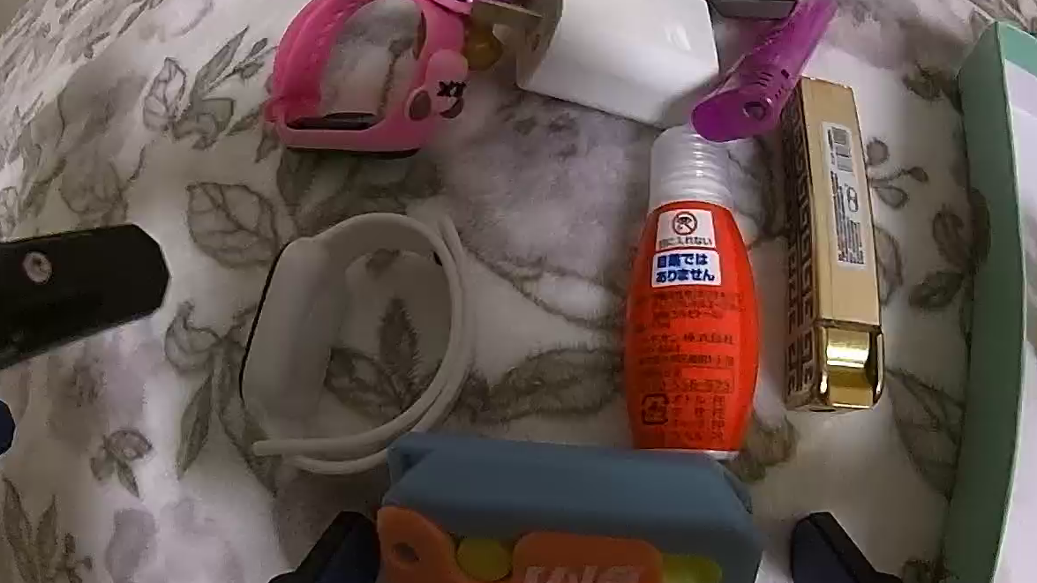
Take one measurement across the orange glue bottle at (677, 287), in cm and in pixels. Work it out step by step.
Physical size ~ 2.6 cm
Opposite edges: (630, 285), (756, 292)
Size in the image = sqrt((756 - 630)**2 + (292 - 285)**2) = 126 px
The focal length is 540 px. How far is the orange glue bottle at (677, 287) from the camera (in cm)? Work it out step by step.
Depth = focal length * physical size / size in the image = 540 * 2.6 / 126 = 11.1 cm
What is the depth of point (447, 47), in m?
0.11
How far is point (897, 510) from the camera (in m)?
0.11
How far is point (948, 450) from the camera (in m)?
0.11
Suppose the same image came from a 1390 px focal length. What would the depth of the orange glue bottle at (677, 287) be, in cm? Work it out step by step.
Depth = focal length * physical size / size in the image = 1390 * 2.6 / 126 = 28.7 cm
